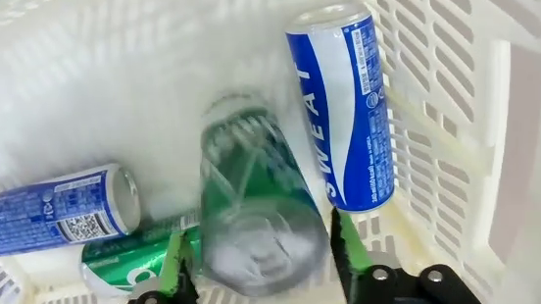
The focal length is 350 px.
Not the length, the width: how wide is the blue can at [343, 107] in centimeters? Just the number. -> 5.0
Find the depth of the blue can at [343, 107]. Measure in centimeters. Just the number. -> 20.2
